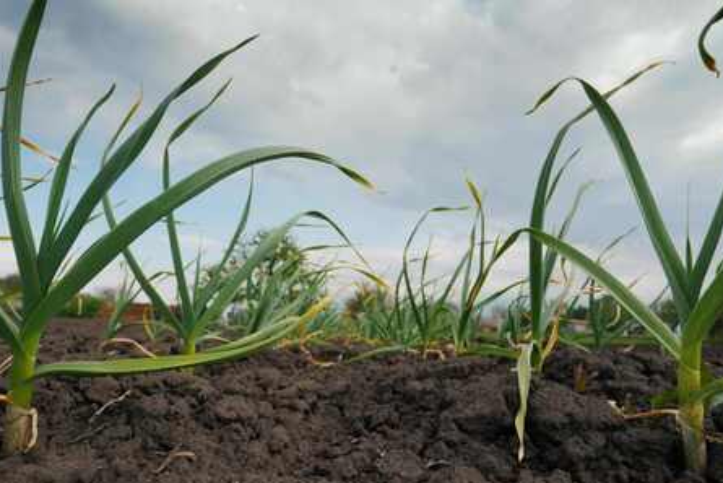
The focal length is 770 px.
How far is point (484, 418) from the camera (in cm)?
74.8
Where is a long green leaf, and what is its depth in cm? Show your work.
Position in the image: (163, 208)
Opposite edges: (30, 316), (319, 153)
Apparent span = sqrt((319 - 30)^2 + (316 - 153)^2) = 332 px
Actual span: about 25.0 cm
Distance = focal length * actual span / apparent span = 770 * 25.0 / 332 = 58.0 cm
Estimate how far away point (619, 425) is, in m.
0.732
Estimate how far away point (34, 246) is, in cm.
64.3
